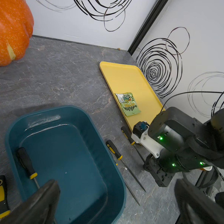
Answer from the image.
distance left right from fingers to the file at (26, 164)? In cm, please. It's 17.2 cm left.
